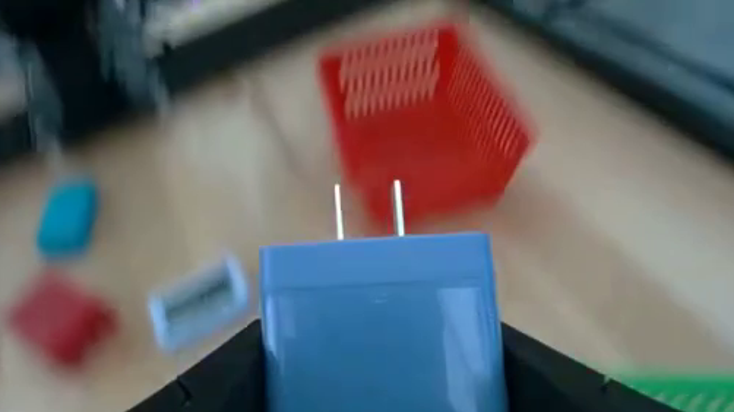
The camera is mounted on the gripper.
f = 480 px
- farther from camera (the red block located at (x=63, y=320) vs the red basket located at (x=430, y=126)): the red basket
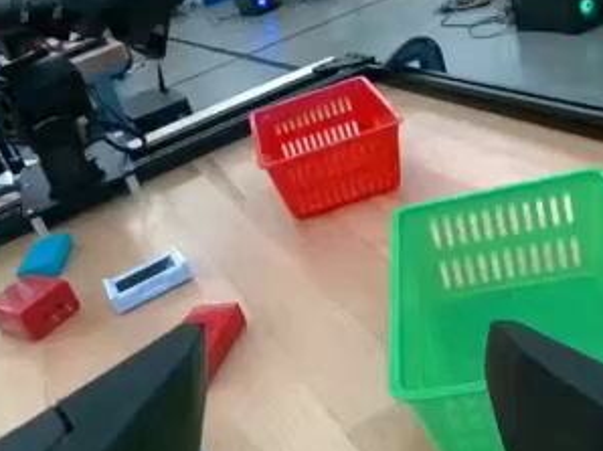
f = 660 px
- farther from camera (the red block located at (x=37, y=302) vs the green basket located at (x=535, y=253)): the red block
